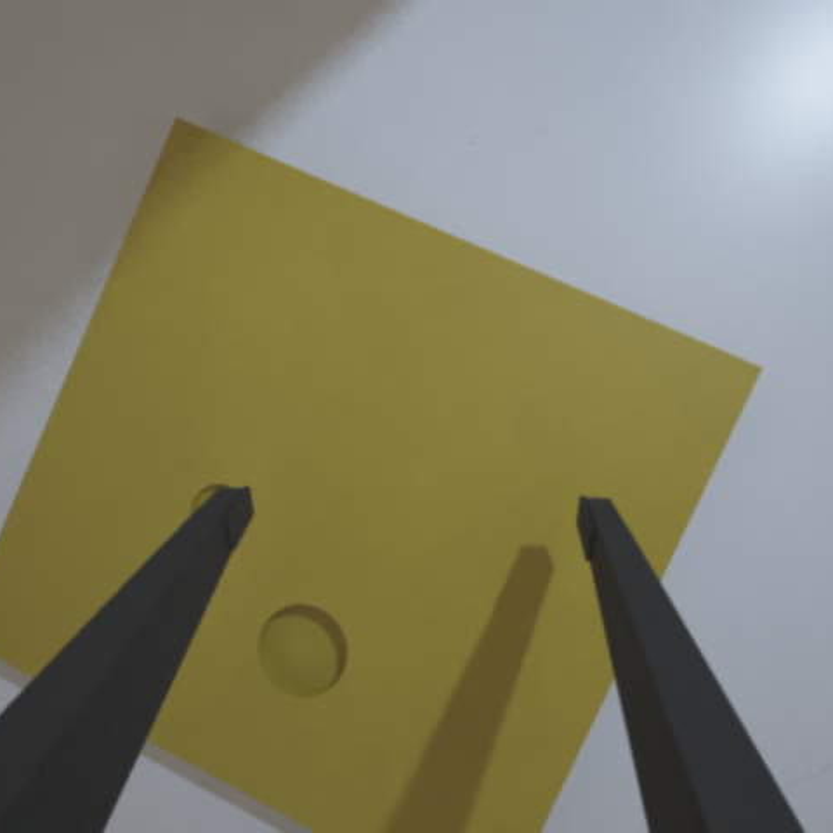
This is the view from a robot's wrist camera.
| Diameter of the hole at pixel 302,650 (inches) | 1.1 |
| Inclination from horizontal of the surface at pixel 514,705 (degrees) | 0 |
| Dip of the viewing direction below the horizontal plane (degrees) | 81 |
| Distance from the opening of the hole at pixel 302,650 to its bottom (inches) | 0.3 |
